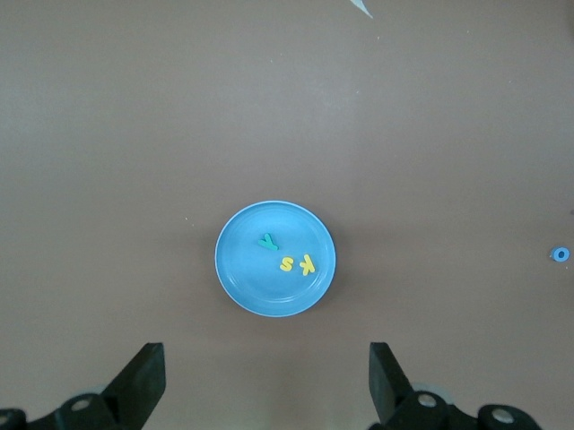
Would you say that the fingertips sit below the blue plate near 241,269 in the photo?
Yes
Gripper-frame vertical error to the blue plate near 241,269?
6.1 cm down
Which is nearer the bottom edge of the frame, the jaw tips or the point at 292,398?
The point at 292,398
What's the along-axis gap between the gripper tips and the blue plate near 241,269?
Approx. 42.5 cm
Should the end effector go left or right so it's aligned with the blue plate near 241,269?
Left
